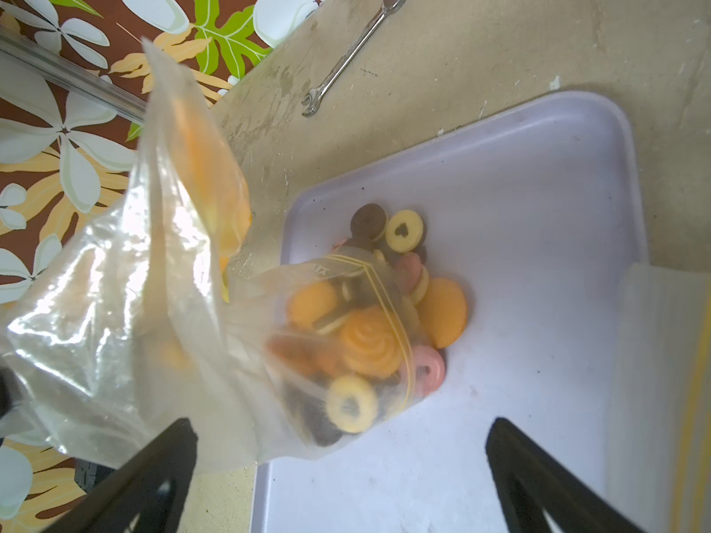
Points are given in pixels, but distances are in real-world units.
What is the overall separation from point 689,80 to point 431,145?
0.125 meters

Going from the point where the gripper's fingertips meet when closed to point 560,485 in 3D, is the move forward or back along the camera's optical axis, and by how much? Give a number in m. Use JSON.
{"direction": "back", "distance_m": 0.025}

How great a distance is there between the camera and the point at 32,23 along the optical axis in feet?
1.535

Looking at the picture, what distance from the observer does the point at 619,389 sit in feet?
0.468

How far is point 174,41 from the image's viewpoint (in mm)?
489

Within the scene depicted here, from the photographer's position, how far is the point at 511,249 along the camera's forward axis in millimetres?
182

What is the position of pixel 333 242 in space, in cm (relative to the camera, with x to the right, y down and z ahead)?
(-2.1, -2.1, 27.9)

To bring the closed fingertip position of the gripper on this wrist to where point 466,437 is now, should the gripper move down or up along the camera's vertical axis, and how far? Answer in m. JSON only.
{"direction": "down", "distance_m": 0.042}

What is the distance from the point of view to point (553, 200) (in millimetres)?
173

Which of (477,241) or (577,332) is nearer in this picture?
(577,332)

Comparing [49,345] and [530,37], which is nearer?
[49,345]

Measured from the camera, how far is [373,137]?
0.904 ft

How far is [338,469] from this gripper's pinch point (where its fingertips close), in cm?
16.4

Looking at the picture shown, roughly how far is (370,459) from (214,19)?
587 millimetres

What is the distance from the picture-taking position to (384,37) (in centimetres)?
29.2

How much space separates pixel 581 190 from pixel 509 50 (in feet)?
0.360

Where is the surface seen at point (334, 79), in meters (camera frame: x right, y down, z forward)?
(-0.024, -0.193, 0.329)

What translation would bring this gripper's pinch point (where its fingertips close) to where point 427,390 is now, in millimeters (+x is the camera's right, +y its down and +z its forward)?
(48, 20, 92)

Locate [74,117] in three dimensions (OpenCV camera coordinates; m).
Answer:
(-0.562, -0.277, 0.565)

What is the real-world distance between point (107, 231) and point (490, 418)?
7.83 inches

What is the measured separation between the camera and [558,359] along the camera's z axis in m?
0.158

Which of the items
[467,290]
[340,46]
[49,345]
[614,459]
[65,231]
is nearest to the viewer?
[49,345]

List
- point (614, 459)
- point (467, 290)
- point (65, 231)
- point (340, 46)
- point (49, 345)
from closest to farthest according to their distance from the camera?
point (49, 345) < point (614, 459) < point (467, 290) < point (340, 46) < point (65, 231)

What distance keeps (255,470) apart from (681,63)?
1.341ft

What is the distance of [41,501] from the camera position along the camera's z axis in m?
0.500

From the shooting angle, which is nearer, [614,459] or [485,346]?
[614,459]

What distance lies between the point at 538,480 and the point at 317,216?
25.9 centimetres
